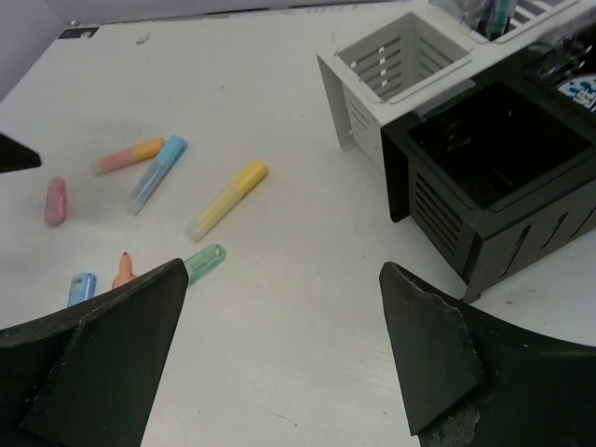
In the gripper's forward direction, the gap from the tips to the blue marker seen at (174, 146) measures 0.305 m.
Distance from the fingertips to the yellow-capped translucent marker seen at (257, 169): 0.286 m.
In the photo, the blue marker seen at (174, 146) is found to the left of the gripper.
